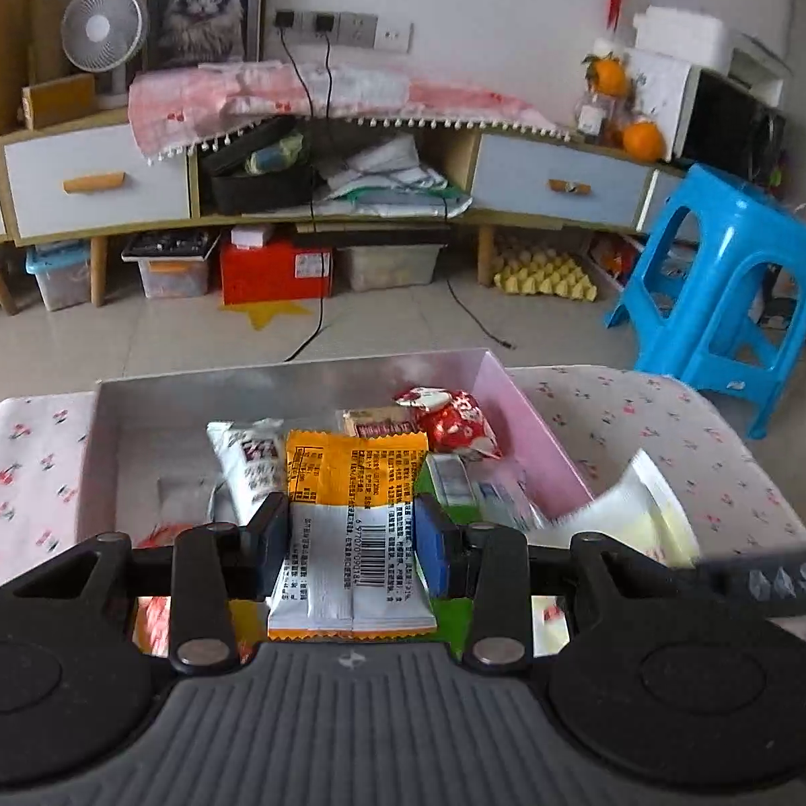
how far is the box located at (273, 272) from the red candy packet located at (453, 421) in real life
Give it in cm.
76.5 centimetres
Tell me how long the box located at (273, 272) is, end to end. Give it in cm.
22.4 centimetres
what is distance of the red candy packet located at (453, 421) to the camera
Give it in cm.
29.2 centimetres
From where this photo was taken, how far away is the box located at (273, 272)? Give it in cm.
98.2 centimetres
